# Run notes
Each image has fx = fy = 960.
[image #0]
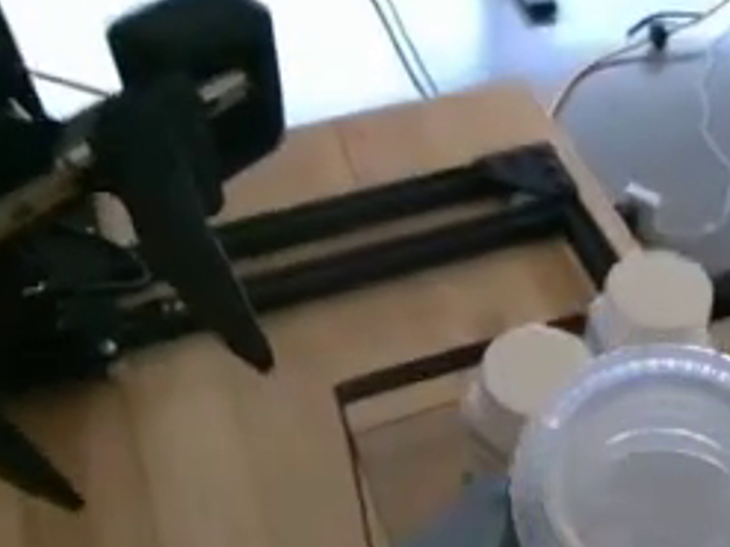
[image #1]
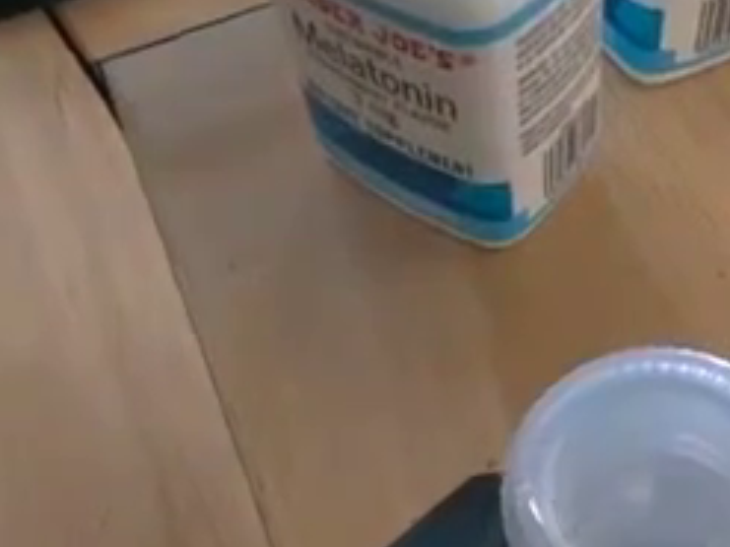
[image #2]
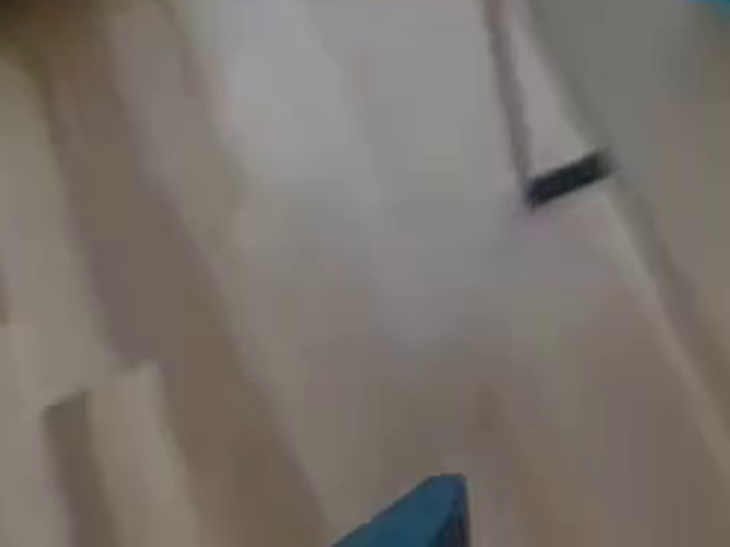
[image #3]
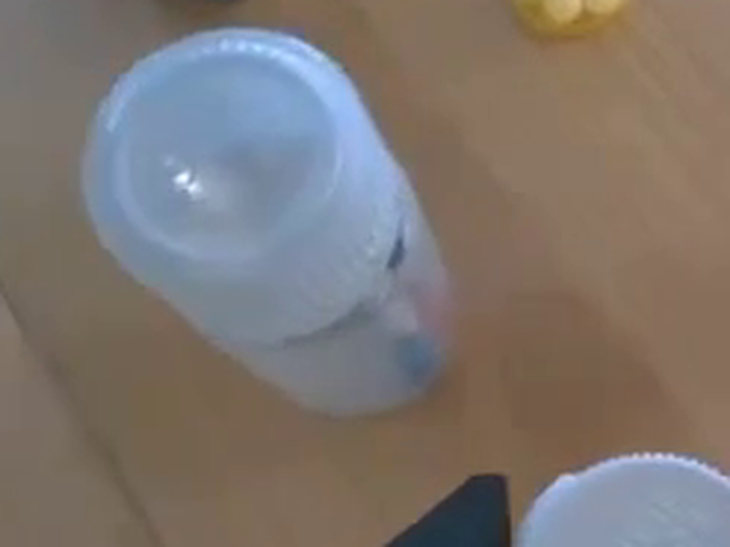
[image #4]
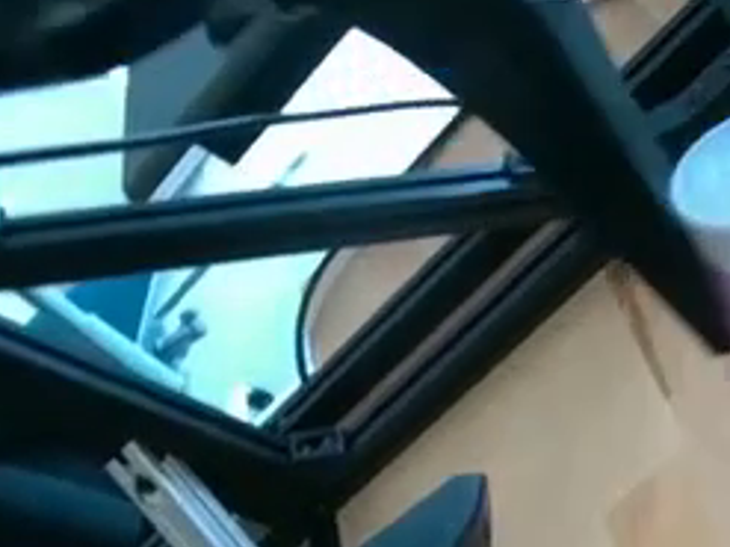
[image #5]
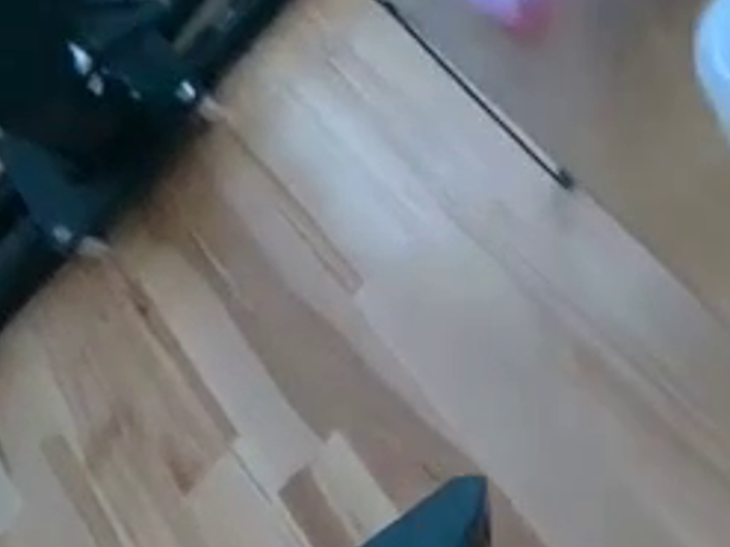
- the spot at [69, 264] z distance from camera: 2 feet
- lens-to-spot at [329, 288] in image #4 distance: 2 feet
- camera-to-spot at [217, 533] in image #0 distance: 2 feet
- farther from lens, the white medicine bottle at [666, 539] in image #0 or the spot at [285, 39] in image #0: the spot at [285, 39] in image #0
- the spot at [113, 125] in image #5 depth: 2 feet
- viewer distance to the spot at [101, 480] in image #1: 1 foot
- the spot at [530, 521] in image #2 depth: 1 foot
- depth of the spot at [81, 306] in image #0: 2 feet
